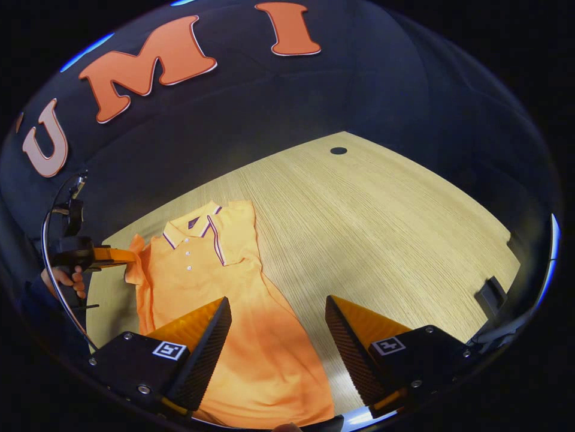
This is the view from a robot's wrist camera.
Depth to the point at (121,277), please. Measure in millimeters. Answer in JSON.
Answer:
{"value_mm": 339}
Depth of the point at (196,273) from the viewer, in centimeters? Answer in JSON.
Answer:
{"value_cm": 31.1}
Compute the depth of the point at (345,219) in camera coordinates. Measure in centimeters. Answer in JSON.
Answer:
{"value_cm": 34.7}
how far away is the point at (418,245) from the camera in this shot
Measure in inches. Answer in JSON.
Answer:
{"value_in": 10.5}
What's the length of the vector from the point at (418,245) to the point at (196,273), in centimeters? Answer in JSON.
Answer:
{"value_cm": 39.8}
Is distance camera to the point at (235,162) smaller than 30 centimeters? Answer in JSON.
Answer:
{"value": false}
